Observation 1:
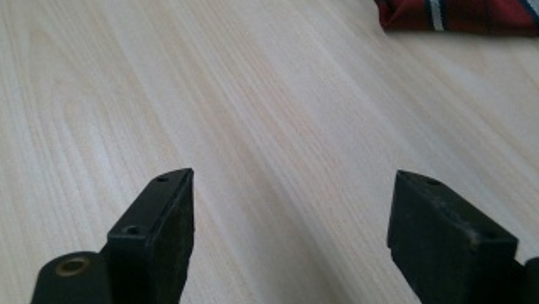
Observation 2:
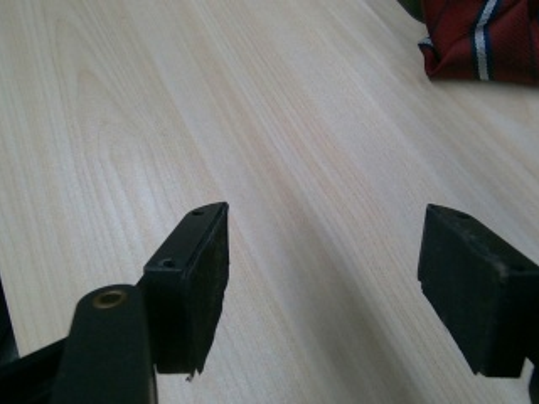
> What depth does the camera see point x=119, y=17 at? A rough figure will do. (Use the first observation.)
Around 191 millimetres
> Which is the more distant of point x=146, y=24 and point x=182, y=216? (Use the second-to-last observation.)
Point x=146, y=24
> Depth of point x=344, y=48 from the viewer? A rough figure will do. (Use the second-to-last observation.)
Around 173 millimetres
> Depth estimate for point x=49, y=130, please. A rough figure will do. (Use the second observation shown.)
Around 194 millimetres
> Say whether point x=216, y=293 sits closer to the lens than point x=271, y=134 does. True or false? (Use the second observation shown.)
True
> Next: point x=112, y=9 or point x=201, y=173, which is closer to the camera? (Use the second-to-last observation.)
Point x=201, y=173
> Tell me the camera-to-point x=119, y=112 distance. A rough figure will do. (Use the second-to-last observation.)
Around 172 millimetres
